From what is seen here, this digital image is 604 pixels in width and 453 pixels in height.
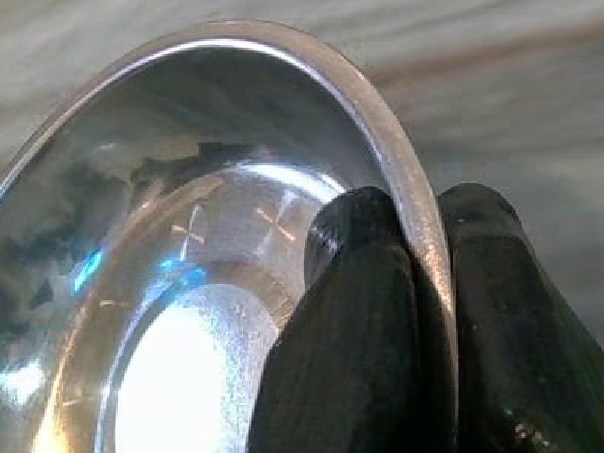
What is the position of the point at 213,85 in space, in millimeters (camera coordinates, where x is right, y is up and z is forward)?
(-20, 32, 141)

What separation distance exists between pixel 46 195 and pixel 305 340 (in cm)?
12.6

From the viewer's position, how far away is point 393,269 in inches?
2.77

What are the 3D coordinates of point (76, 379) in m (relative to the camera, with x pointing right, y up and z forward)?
(-0.058, -0.039, 0.170)

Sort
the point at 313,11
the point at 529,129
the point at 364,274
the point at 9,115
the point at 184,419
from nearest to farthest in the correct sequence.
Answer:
1. the point at 364,274
2. the point at 529,129
3. the point at 184,419
4. the point at 313,11
5. the point at 9,115

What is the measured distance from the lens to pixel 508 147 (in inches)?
4.64

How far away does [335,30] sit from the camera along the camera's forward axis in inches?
6.38

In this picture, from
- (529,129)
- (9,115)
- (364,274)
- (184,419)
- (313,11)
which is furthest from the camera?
(9,115)

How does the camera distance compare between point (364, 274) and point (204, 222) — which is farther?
point (204, 222)

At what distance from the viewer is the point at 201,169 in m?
0.165

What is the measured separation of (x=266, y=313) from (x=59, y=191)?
0.228 feet

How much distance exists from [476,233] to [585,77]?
0.059m

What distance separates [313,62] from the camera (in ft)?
0.365

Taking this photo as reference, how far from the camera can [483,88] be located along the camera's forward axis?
13.0 cm

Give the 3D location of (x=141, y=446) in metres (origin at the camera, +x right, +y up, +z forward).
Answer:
(-0.037, -0.052, 0.154)

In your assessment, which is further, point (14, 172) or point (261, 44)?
point (14, 172)

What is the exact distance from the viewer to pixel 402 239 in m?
0.080

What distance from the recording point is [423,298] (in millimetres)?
73

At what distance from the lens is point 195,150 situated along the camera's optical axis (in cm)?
16.1

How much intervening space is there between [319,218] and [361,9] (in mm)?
96

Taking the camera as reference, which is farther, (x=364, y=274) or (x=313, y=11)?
(x=313, y=11)

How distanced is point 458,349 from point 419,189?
0.079 ft
